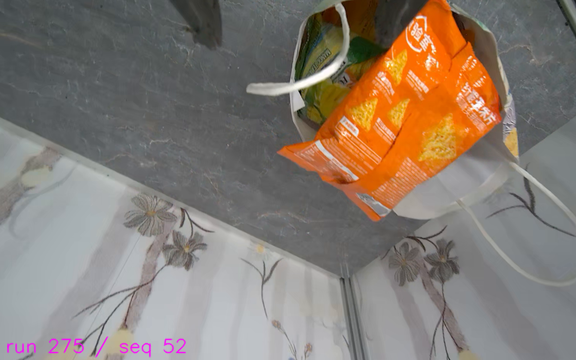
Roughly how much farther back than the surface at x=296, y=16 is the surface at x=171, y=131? 11.9 centimeters
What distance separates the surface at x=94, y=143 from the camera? 53.4 centimeters
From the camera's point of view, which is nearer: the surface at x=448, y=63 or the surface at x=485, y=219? The surface at x=448, y=63
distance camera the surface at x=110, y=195 58.5 centimeters
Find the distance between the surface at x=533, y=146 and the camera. 51.8 centimeters
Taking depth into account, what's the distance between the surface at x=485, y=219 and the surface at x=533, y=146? 17.2 centimeters
